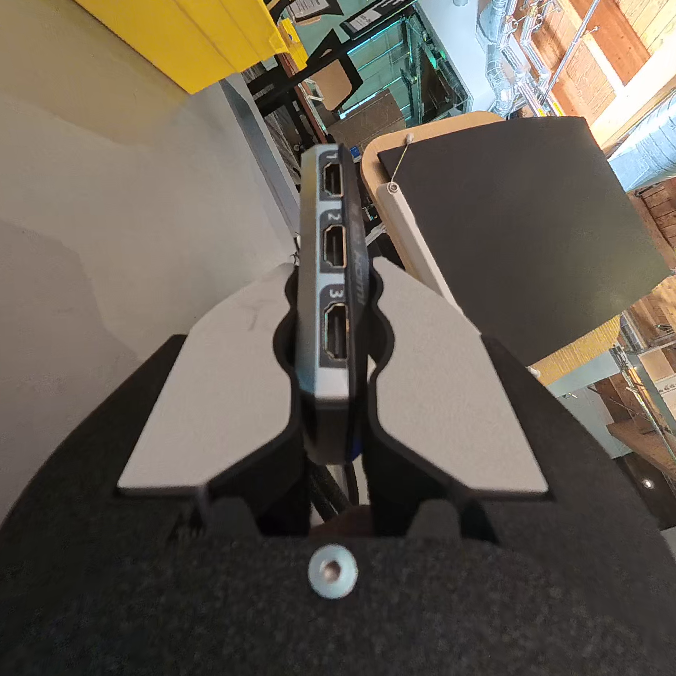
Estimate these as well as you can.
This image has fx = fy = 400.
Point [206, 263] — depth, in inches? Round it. Roughly 10 in from the viewpoint.
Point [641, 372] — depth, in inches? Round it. Roughly 193 in from the viewpoint.
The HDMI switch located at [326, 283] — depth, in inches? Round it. Roughly 4 in from the viewpoint.
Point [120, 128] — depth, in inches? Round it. Roughly 9 in from the viewpoint.
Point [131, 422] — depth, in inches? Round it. Roughly 3 in from the viewpoint.
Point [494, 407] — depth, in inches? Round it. Roughly 3 in from the viewpoint.
